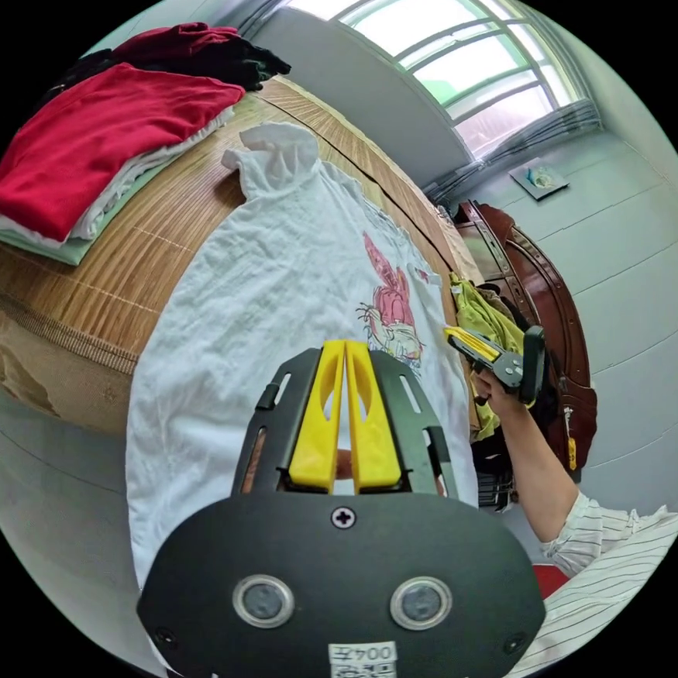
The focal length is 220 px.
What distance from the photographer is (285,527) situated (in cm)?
4.1

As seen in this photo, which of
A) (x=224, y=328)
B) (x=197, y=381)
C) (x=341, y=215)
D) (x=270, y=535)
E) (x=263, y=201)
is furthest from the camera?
(x=341, y=215)

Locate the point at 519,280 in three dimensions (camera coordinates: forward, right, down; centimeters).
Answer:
(137.8, 145.5, -48.5)

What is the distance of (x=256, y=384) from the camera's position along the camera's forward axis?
19.2 centimetres

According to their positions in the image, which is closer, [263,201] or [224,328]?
[224,328]

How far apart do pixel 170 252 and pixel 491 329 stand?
988 millimetres

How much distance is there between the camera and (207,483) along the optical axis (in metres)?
0.126

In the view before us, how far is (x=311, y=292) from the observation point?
286 mm

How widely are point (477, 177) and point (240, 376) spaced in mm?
3273

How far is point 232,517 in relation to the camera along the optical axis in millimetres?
41

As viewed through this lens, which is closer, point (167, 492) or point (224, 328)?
point (167, 492)

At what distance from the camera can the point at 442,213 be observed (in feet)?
6.050

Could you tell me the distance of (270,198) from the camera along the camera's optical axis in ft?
0.891

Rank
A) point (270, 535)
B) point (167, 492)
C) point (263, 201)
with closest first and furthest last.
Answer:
1. point (270, 535)
2. point (167, 492)
3. point (263, 201)

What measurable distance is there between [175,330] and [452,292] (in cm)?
94.3

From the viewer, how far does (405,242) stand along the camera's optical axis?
649 mm

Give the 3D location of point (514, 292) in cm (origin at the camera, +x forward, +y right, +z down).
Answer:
(137.0, 136.9, -37.8)

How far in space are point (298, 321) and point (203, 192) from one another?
220 millimetres

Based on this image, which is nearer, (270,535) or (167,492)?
(270,535)

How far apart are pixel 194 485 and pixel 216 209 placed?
0.296m

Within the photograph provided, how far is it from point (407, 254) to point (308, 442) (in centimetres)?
65.7

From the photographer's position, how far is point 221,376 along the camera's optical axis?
0.172 meters

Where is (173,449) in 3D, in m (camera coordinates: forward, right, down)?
(0.122, -0.123, 0.080)
